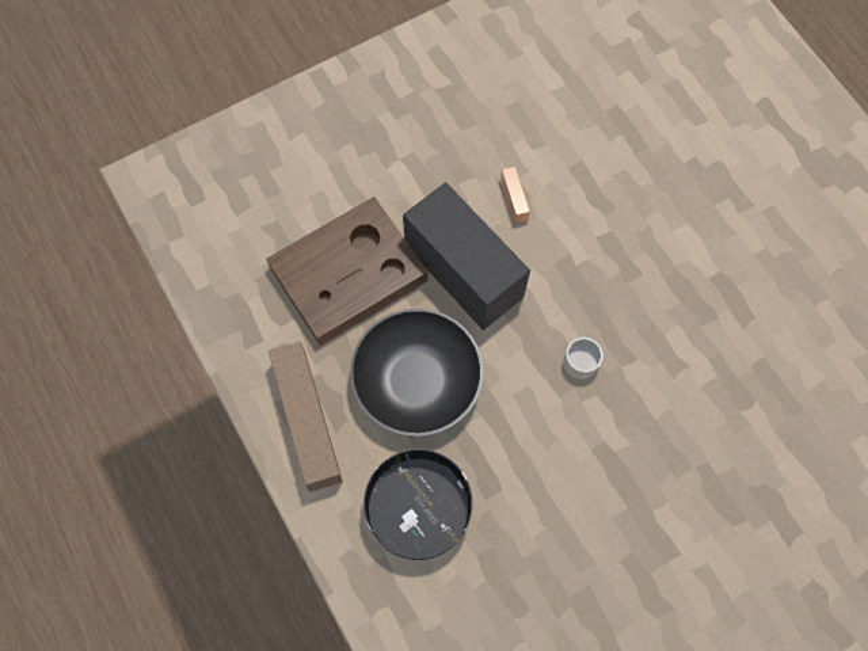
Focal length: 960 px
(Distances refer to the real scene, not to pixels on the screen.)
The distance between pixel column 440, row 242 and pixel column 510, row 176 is 14.7 cm.
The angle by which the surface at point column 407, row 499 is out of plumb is 90 degrees.
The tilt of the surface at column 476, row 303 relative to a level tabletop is 89 degrees.
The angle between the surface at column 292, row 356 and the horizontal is 0 degrees.
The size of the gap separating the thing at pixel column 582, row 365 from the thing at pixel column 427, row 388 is 9.2 cm.
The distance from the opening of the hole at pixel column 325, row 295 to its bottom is 1.5 cm.
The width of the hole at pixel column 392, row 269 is 2.7 cm.
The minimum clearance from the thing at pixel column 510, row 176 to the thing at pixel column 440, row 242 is 5.3 cm.
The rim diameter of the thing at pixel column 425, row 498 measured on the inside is 10.8 cm.
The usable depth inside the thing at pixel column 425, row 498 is 3.5 cm.
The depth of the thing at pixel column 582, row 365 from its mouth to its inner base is 2.2 cm.
